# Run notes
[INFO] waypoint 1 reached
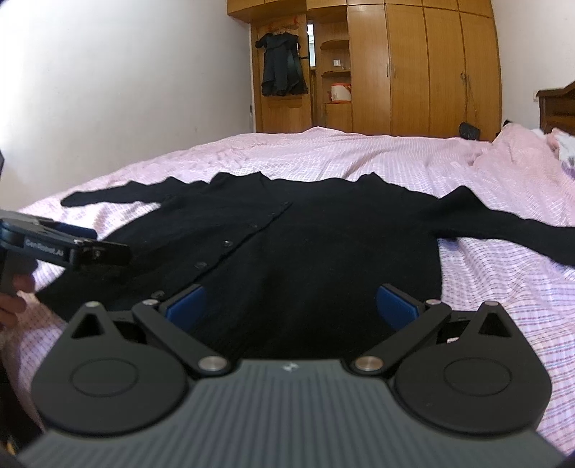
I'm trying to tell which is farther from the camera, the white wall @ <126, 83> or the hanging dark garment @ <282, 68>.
the hanging dark garment
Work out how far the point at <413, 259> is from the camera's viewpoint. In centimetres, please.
28 cm
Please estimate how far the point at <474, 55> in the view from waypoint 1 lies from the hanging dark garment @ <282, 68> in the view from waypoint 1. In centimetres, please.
236 cm
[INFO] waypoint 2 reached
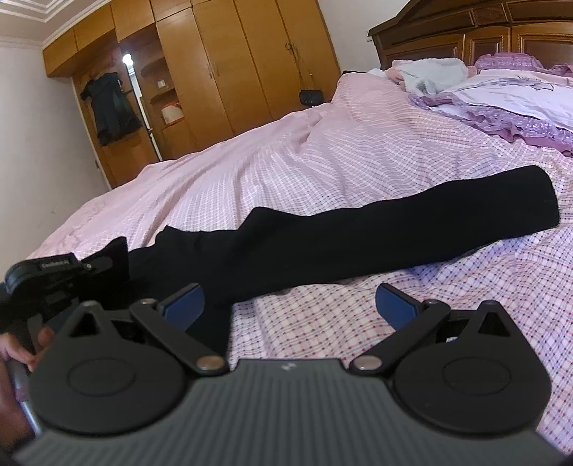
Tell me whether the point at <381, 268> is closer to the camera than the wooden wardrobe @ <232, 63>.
yes
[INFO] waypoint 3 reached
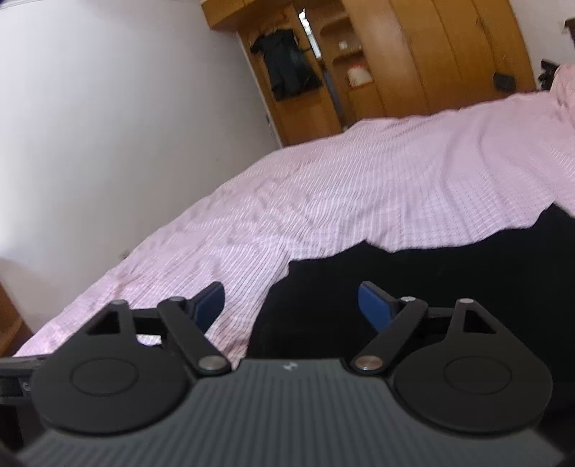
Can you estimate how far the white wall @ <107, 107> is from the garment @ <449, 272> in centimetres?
236 cm
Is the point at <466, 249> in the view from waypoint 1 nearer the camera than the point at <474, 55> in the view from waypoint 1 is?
yes
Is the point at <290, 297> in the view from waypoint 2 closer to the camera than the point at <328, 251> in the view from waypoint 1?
yes
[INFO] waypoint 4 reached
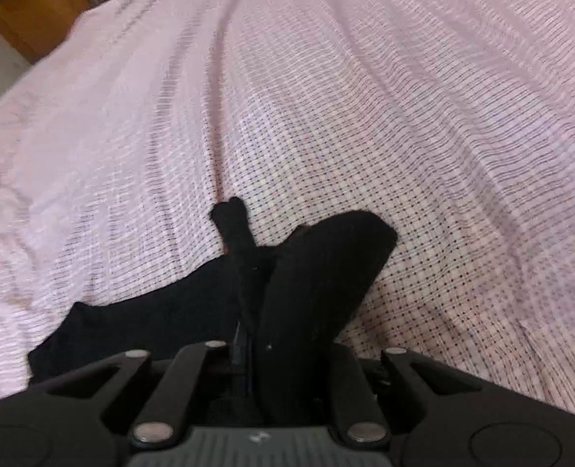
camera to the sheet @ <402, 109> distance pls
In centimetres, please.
31 cm
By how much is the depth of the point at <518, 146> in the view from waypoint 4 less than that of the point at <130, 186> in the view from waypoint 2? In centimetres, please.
94 cm
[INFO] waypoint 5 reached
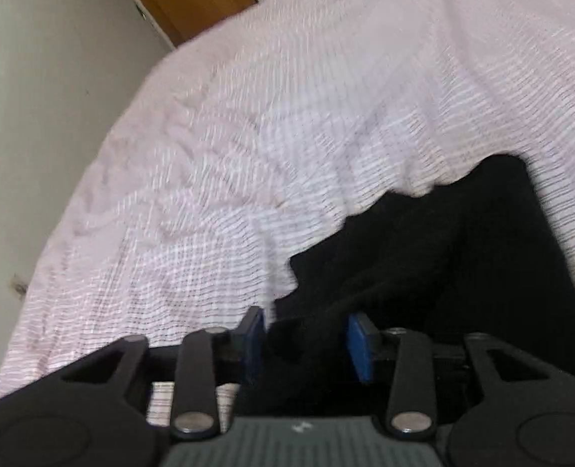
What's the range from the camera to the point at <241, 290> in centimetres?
35 cm
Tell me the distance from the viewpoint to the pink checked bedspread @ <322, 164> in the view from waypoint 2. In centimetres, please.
50 cm
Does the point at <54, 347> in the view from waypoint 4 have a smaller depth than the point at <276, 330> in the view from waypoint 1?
no
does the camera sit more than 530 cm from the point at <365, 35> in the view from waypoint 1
no
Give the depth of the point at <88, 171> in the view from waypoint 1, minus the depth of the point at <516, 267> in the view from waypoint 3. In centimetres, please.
146 cm
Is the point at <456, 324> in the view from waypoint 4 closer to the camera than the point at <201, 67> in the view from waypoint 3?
yes
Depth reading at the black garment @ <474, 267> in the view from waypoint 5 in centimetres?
18 cm
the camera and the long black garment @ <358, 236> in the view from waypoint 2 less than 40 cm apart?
yes
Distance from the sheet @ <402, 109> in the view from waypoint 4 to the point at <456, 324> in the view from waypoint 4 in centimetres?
20 cm
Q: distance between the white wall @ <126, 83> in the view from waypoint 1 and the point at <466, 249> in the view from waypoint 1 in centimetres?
264 cm
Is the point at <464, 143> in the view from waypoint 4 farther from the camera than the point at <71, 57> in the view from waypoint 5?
no
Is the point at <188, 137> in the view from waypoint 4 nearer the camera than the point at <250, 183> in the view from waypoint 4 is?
no
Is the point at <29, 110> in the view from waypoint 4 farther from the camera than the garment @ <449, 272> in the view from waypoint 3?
yes
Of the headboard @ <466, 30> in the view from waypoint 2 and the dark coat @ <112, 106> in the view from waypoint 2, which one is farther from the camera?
the dark coat
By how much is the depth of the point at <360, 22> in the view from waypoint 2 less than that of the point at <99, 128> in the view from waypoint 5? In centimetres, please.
59 cm
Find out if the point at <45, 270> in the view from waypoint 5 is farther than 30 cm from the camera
yes
